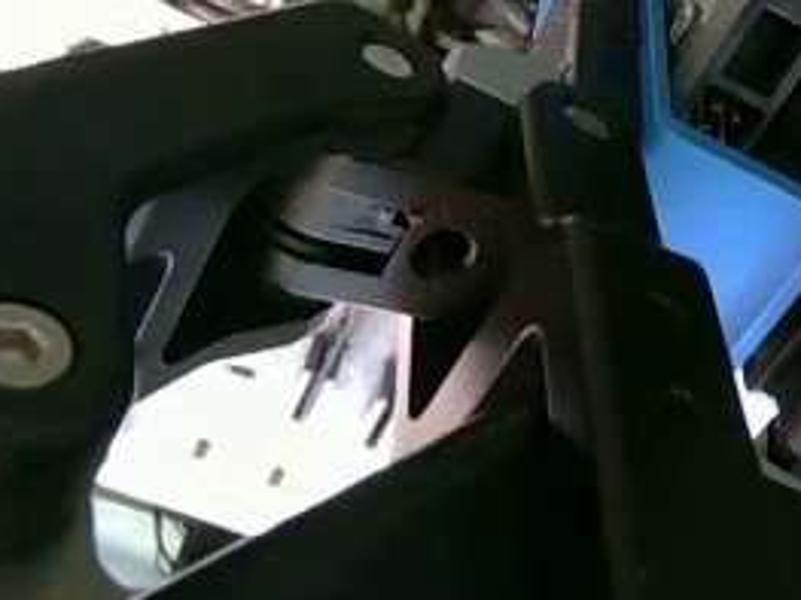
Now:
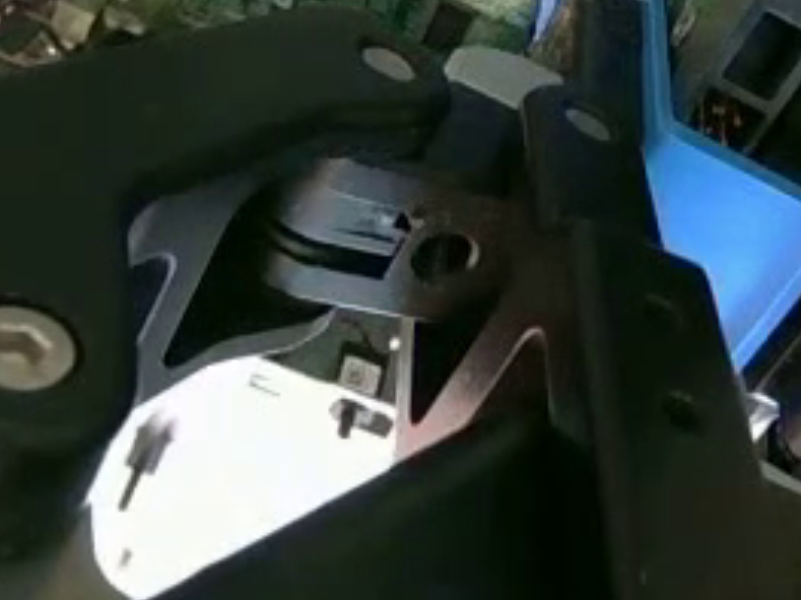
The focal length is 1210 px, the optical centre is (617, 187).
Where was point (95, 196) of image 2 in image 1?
on the gripper
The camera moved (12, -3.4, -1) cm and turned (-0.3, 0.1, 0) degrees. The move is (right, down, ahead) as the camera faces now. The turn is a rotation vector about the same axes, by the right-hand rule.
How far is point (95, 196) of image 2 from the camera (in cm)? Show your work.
In image 1: it moves with the camera, so can't triangulate
Depth ≈ 7.9 cm
